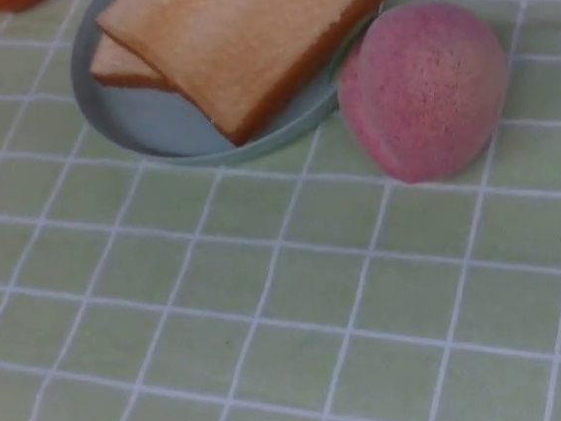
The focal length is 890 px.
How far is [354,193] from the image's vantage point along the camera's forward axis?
446 millimetres

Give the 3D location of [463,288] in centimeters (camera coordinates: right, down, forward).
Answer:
(8.2, 3.5, 39.5)

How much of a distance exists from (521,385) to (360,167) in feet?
0.473

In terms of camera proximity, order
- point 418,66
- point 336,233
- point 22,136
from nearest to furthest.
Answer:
1. point 418,66
2. point 336,233
3. point 22,136

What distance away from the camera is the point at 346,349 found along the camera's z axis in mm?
403

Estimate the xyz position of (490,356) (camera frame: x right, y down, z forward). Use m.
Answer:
(0.089, 0.063, 0.373)

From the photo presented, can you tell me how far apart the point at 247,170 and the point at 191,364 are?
0.108 metres

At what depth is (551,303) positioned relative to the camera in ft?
1.228

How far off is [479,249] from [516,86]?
94mm

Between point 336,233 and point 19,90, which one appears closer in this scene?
point 336,233

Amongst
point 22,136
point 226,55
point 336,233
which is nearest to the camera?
point 336,233

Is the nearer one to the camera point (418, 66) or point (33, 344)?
point (418, 66)

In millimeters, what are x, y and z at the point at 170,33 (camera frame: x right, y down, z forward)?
(-57, -93, 491)

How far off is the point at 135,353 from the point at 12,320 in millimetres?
78

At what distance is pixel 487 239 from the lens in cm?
40.3

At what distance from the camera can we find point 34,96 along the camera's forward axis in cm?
57.0

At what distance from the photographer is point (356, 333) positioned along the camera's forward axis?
405 mm

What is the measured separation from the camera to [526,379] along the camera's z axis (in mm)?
362

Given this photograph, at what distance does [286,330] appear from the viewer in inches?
16.53

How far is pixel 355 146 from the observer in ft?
1.509

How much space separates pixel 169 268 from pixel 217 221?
0.110 feet

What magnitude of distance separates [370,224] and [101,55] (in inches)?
7.53
